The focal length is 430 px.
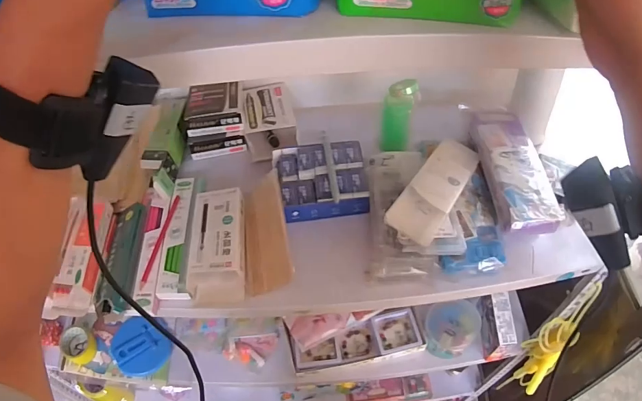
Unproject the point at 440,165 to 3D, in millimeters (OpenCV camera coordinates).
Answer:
(174, -49, 601)

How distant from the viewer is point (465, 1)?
0.249m

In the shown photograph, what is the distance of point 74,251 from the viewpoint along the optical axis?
0.536 metres

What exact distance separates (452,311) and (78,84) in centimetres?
81.3

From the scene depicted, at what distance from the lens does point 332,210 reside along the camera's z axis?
2.023 ft

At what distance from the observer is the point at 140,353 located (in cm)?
85.6

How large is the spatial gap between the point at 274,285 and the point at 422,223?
0.207 meters

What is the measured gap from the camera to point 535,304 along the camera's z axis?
119.0 centimetres

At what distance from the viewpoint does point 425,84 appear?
2.648 ft

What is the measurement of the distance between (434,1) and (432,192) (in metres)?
0.349

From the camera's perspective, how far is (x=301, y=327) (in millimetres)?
851

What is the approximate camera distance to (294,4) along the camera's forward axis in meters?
0.268

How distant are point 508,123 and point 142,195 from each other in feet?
2.052

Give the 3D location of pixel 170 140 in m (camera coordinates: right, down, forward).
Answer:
(-0.256, -0.099, 0.685)

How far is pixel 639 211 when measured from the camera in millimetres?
190

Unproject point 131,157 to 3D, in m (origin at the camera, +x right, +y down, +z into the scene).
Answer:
(-0.324, -0.070, 0.671)

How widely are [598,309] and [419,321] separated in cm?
39.2
